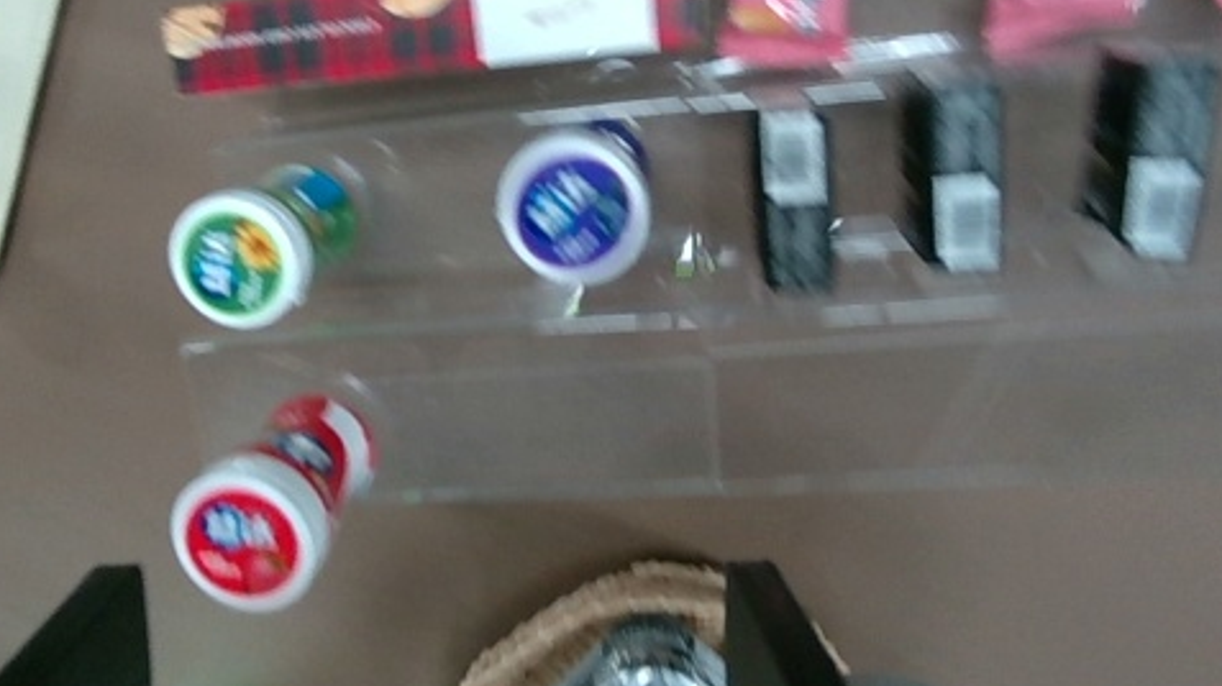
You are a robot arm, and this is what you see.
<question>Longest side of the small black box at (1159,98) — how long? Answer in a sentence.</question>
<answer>That's around 7.4 centimeters.</answer>
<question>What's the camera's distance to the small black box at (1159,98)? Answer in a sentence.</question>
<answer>Its depth is about 35.0 centimeters.</answer>
